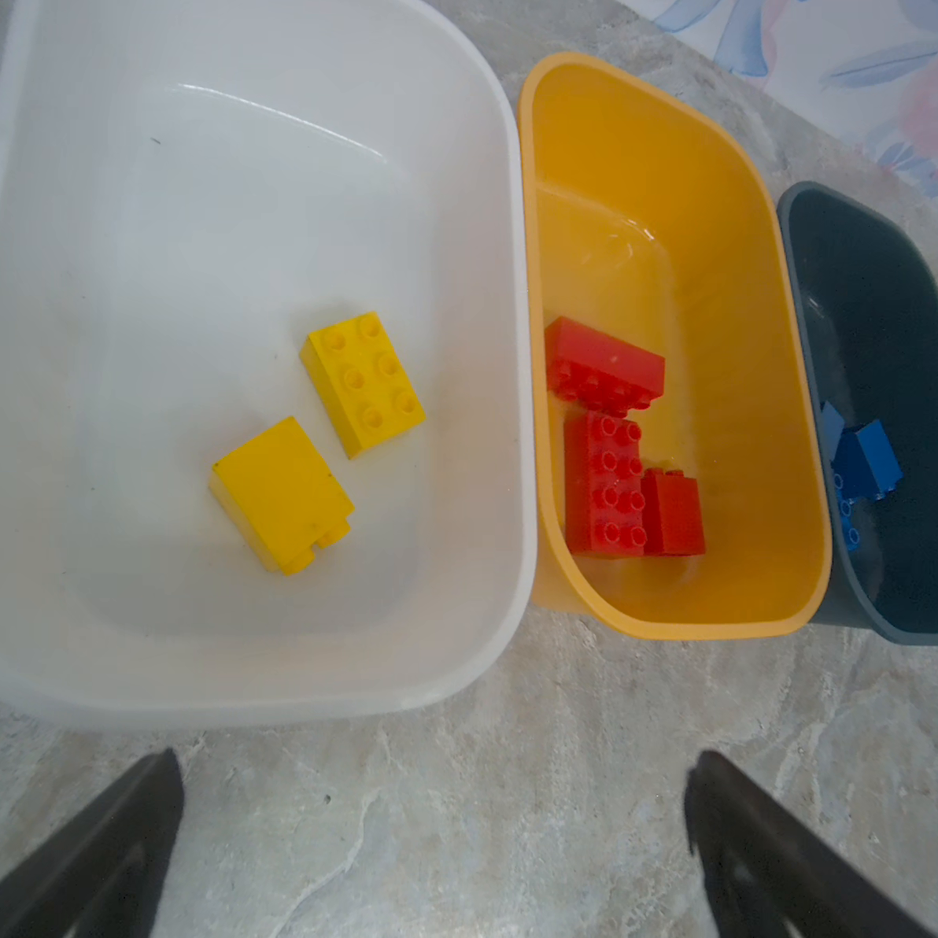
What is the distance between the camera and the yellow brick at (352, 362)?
Around 8.3 inches.
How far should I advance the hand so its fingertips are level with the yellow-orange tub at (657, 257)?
Around 11.4 inches.
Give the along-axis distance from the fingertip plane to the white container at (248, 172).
Around 7.9 inches.
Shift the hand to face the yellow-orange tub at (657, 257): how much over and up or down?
Right: 5.7 inches, up: 2.2 inches.
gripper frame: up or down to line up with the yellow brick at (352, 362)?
Up.
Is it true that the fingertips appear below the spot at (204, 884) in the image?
No.
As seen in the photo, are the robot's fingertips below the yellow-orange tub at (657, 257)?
Yes.
